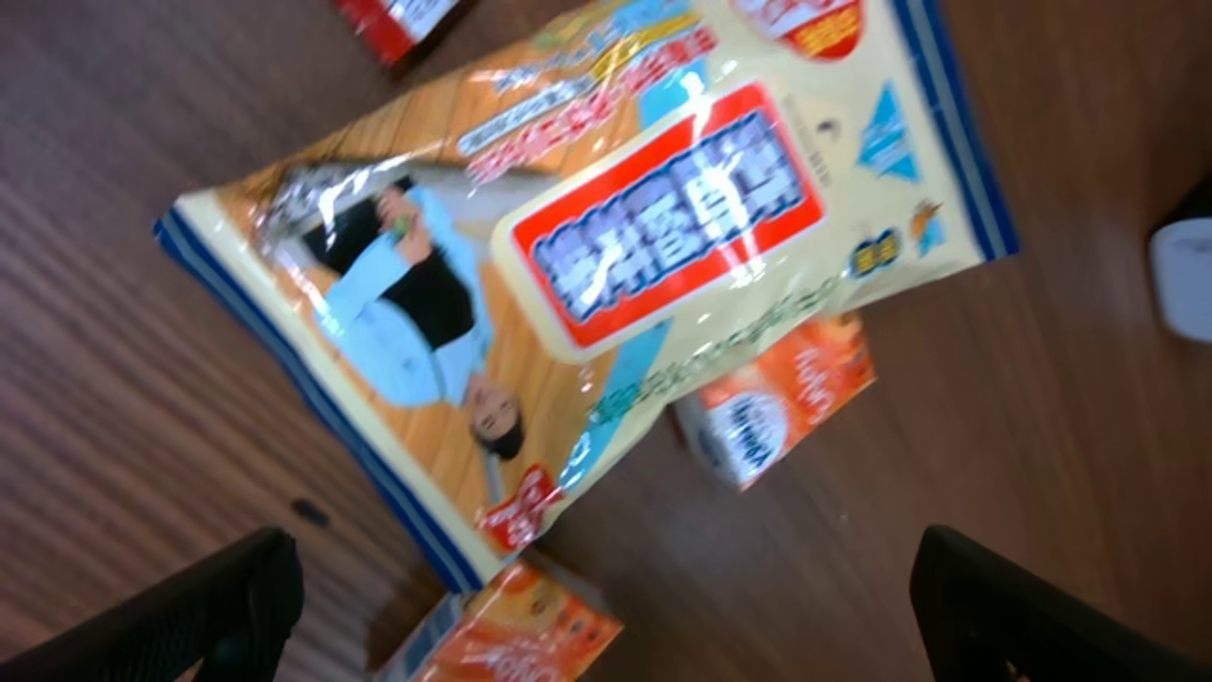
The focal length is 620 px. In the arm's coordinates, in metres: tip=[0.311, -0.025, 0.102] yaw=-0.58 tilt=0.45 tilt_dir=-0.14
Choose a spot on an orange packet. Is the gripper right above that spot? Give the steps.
Orange packet: at (527, 631)
Going straight down, the gripper lands at: (480, 385)
Gap right in the image ≈ 0.012 m
Gap up in the image ≈ -0.087 m
Image right, in the arm's axes = (cos(yaw), sin(yaw)) = (cos(-0.58), sin(-0.58)) = (0.836, -0.548)
Image up, in the arm's axes = (-sin(yaw), cos(yaw)) = (0.548, 0.836)
Move = gap right * image right + gap up * image up = 0.012 * (0.836, -0.548) + (-0.087) * (0.548, 0.836) = (-0.038, -0.079) m
New position = tip + move = (0.311, -0.025) + (-0.038, -0.079) = (0.273, -0.104) m
Distance to move = sqrt((-0.038)^2 + (-0.079)^2) = 0.088 m
Lined up (within 0.02 m)? 0.088 >= 0.02, so no
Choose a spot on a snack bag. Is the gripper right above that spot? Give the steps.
Snack bag: at (692, 173)
Going straight down, the gripper lands at: (480, 385)
Gap right in the image ≈ 0.059 m
Gap up in the image ≈ 0.058 m
Image right, in the arm's axes = (cos(yaw), sin(yaw)) = (cos(-0.58), sin(-0.58)) = (0.836, -0.548)
Image up, in the arm's axes = (-sin(yaw), cos(yaw)) = (0.548, 0.836)
Move = gap right * image right + gap up * image up = 0.059 * (0.836, -0.548) + 0.058 * (0.548, 0.836) = (0.081, 0.016) m
New position = tip + move = (0.311, -0.025) + (0.081, 0.016) = (0.392, -0.009) m
Distance to move = sqrt(0.081^2 + 0.016^2) = 0.083 m
Lined up (within 0.02 m)? 0.083 >= 0.02, so no
